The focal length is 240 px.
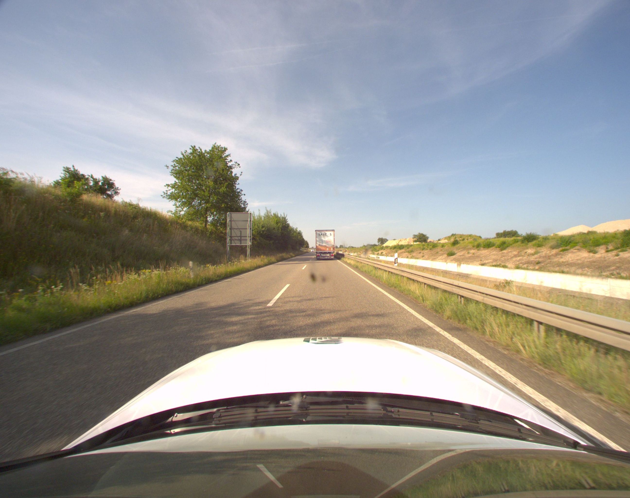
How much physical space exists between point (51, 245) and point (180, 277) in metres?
5.03

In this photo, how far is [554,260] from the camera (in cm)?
4325

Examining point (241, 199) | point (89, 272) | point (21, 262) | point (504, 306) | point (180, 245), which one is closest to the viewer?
point (504, 306)

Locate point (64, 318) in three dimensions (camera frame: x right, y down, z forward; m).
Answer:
(-5.51, 1.51, 5.08)

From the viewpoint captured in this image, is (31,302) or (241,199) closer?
(31,302)

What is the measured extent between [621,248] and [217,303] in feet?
195

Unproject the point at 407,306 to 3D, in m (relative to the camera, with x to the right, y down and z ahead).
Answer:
(2.29, 1.52, 6.12)

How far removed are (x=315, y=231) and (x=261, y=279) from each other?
1878cm

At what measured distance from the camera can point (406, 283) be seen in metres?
8.41

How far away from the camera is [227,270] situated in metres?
14.3

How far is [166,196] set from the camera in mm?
26477

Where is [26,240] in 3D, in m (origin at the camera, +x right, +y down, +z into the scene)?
(-10.74, -0.27, 8.65)

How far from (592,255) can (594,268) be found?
6289 mm

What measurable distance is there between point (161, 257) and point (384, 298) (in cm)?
1379

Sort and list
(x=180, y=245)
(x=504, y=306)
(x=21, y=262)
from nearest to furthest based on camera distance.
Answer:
1. (x=504, y=306)
2. (x=21, y=262)
3. (x=180, y=245)

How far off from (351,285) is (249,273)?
812 centimetres

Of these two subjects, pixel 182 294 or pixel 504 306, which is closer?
pixel 504 306

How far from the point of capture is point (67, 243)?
991 centimetres

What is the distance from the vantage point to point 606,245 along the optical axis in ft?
130

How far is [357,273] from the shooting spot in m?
14.6

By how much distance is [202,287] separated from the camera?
999cm

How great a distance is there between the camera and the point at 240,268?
16576 millimetres
